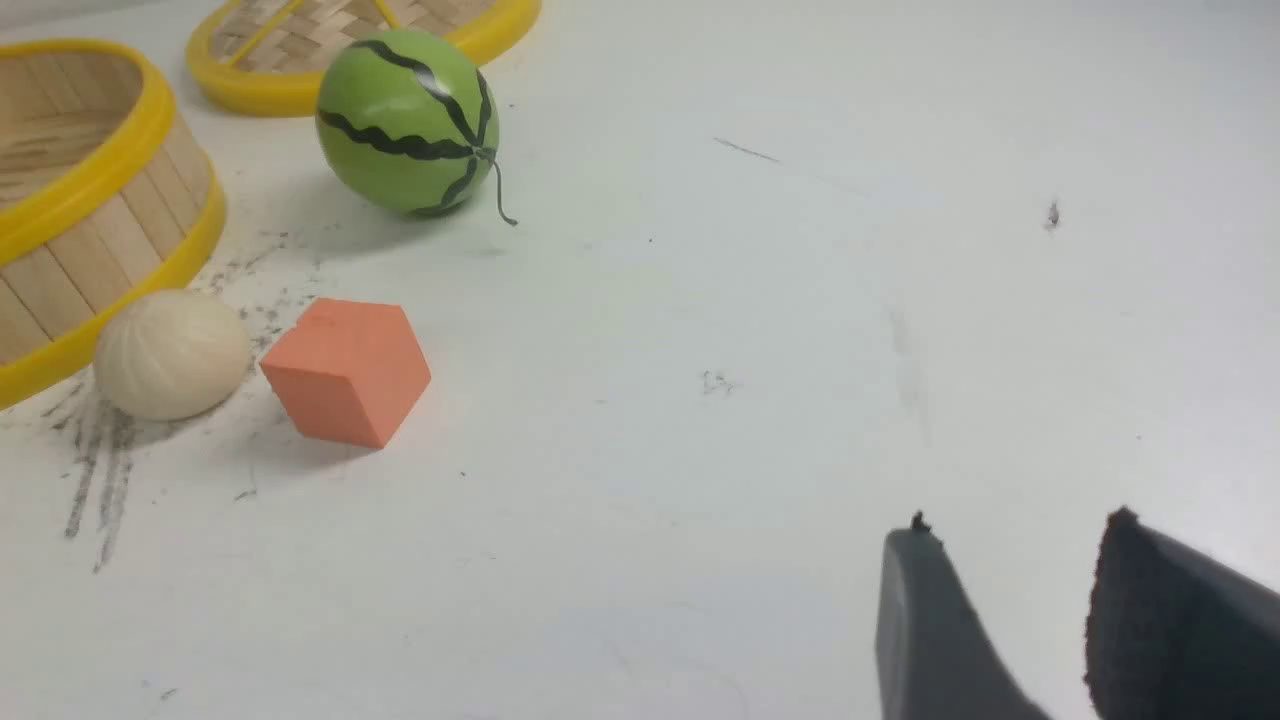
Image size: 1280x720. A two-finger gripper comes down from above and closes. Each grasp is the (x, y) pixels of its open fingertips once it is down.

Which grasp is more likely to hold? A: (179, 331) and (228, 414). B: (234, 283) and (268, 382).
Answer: A

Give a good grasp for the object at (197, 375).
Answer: [[97, 403], [270, 338]]

